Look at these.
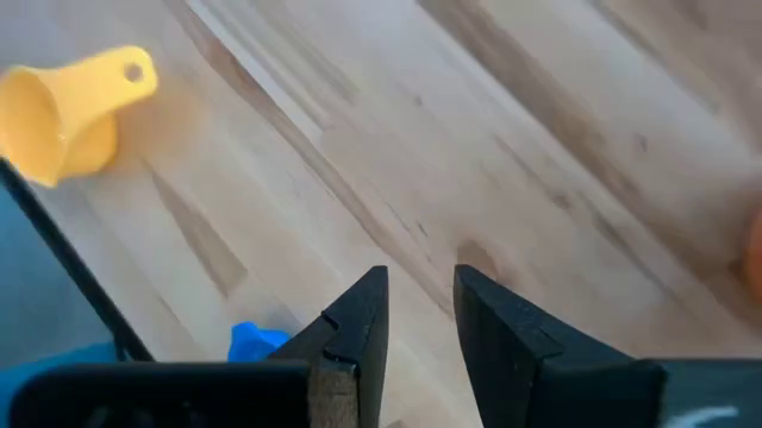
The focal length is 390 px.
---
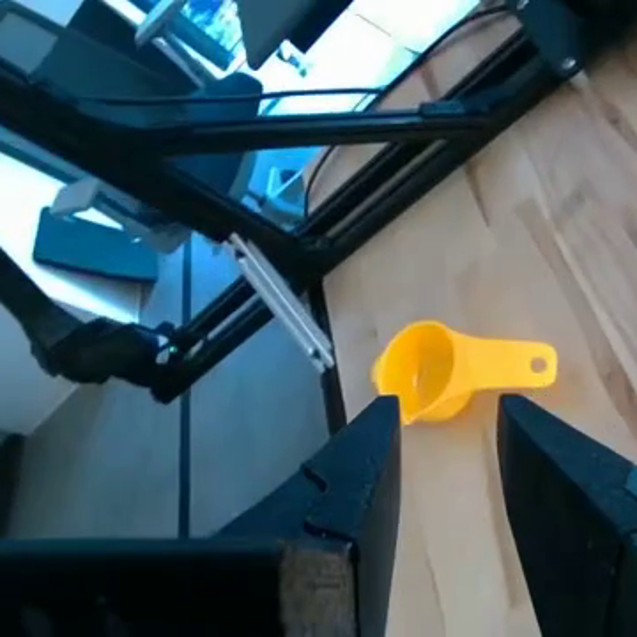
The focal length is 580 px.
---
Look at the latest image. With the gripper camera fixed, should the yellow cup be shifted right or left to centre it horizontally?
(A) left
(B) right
A
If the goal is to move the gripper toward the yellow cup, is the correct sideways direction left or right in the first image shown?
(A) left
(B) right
A
